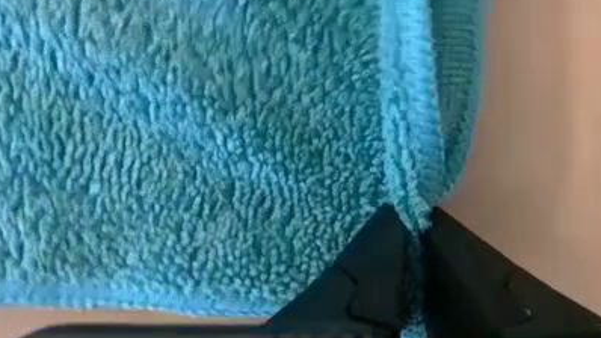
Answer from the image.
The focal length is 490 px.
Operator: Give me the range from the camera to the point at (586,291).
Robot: The point at (586,291) is at a depth of 10.9 centimeters.
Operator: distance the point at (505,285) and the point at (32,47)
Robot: The point at (505,285) and the point at (32,47) are 10.6 centimeters apart.
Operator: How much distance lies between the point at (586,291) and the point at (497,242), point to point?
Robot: From the point at (586,291) to the point at (497,242) it is 2.5 centimeters.
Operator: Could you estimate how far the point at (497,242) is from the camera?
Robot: The distance from the camera to the point at (497,242) comes out to 11.0 centimeters.
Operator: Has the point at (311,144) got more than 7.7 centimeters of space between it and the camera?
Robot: yes
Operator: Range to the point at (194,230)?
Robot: The point at (194,230) lies at roughly 11.4 centimeters from the camera.
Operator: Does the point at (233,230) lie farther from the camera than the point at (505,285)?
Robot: yes
